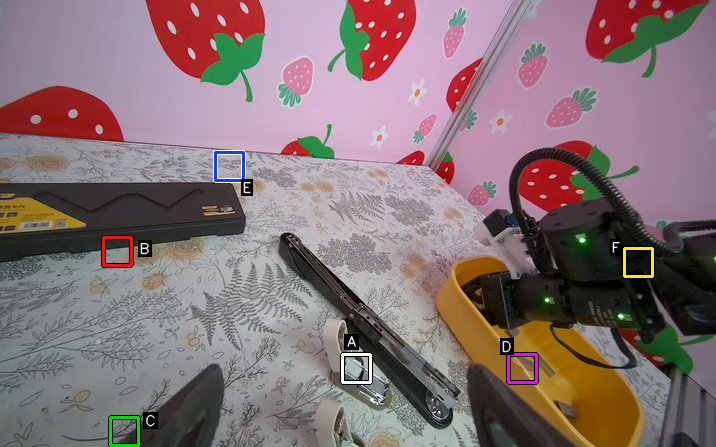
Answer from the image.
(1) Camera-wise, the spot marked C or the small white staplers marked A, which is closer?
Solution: the spot marked C
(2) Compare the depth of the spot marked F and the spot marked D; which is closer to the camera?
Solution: the spot marked F
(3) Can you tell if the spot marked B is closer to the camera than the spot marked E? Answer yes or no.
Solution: yes
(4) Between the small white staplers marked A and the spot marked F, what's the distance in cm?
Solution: 28.0 centimeters
